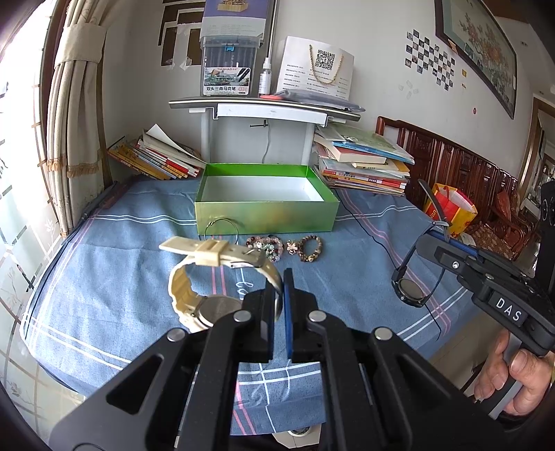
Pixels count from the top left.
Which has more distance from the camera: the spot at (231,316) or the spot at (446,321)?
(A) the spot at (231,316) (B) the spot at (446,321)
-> B
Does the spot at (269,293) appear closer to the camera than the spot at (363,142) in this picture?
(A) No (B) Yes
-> B
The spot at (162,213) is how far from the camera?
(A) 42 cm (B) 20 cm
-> A
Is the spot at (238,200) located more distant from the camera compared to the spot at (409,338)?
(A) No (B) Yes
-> B
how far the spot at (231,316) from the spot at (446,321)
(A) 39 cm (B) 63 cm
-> A
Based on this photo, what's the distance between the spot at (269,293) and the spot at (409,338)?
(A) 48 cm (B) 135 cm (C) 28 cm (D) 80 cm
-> C
